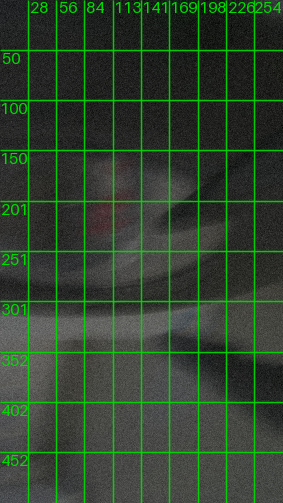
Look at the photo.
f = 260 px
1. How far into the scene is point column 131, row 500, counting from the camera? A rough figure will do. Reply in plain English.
It's roughly 87 centimeters from the lens.
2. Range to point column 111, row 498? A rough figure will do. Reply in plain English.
That's 98 centimeters.
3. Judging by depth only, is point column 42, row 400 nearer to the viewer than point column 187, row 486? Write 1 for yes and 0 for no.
0
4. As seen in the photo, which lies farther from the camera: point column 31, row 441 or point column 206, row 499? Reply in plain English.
Point column 31, row 441, by depth.
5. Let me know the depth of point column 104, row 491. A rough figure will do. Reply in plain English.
It's about 104 centimeters away.
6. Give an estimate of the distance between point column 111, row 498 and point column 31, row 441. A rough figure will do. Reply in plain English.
Straight line: 69 centimeters.
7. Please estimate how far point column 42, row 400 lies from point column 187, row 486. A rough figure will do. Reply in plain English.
It's about 106 centimeters.
